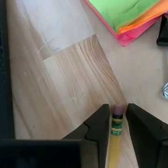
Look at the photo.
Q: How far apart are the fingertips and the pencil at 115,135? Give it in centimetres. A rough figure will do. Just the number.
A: 2
